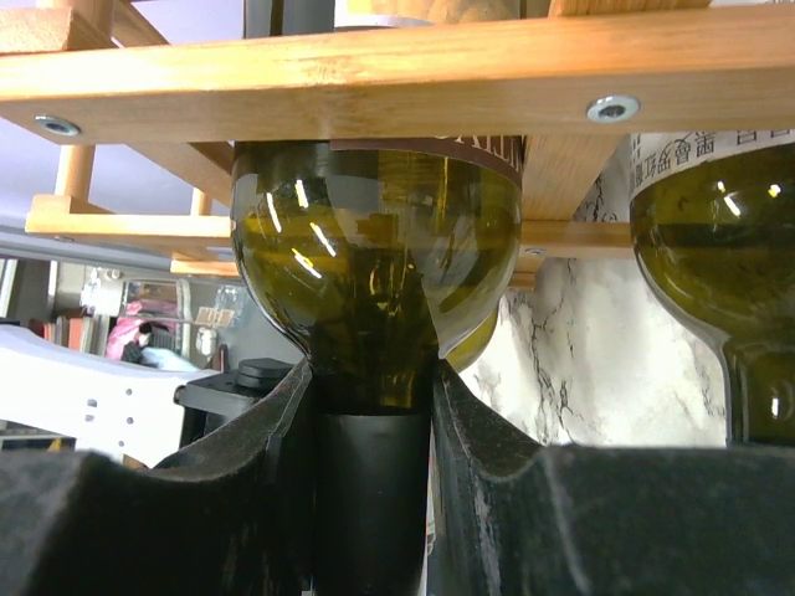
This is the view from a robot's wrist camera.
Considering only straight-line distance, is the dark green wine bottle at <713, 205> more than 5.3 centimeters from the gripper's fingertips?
yes

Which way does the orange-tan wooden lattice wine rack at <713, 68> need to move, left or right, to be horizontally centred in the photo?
left

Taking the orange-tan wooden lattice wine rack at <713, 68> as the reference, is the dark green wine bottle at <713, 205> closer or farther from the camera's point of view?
farther

